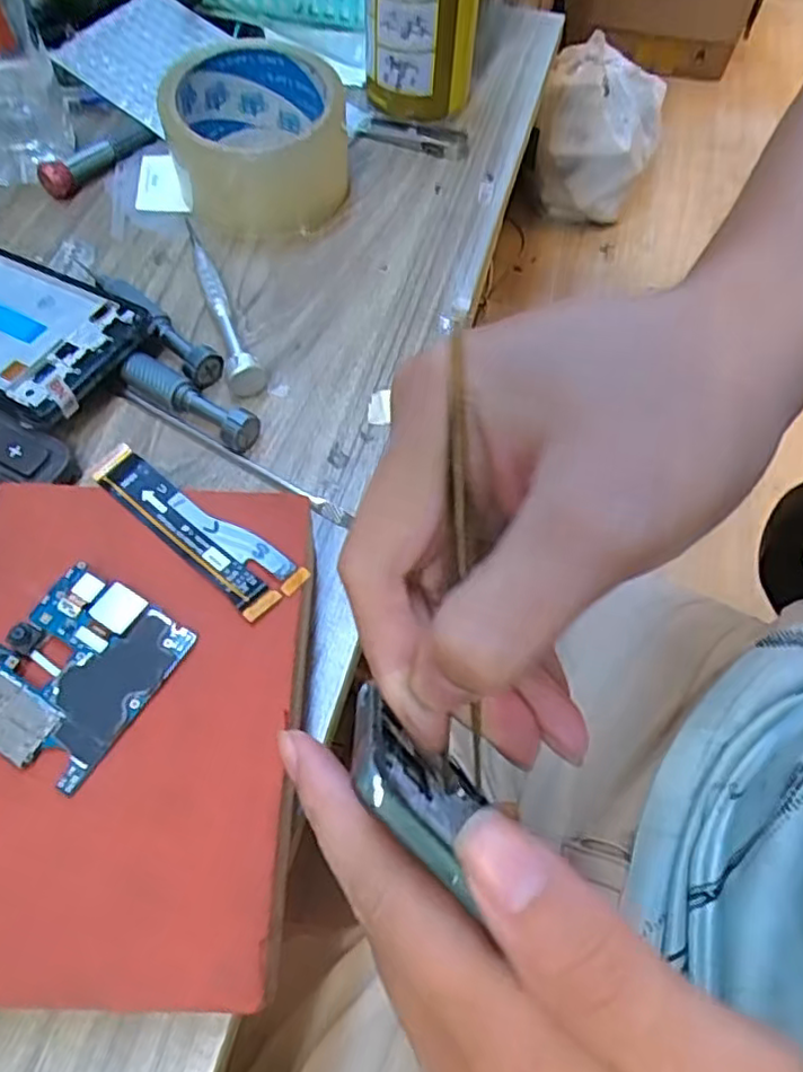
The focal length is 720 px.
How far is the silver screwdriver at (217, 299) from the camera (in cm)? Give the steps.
Edge pixels: (188, 220), (240, 399)
Physical size across the line of sight ≈ 9.3 cm
Size in pixels = sqrt((240 - 188)^2 + (399 - 220)^2) = 186 px
Distance from the camera = focal length * physical size / size in pixels = 720 * 9.3 / 186 = 36.0 cm
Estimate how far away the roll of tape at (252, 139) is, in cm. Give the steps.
Edge pixels: (252, 40), (252, 239)
Physical size across the line of sight ≈ 10.7 cm
Size in pixels = 239 - 40 = 199 px
Distance from the camera = focal length * physical size / size in pixels = 720 * 10.7 / 199 = 38.7 cm
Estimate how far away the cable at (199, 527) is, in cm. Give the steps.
Edge pixels: (115, 448), (282, 599)
Physical size across the line of sight ≈ 8.0 cm
Size in pixels = sqrt((282 - 115)^2 + (599 - 448)^2) = 225 px
Distance from the camera = focal length * physical size / size in pixels = 720 * 8.0 / 225 = 25.6 cm
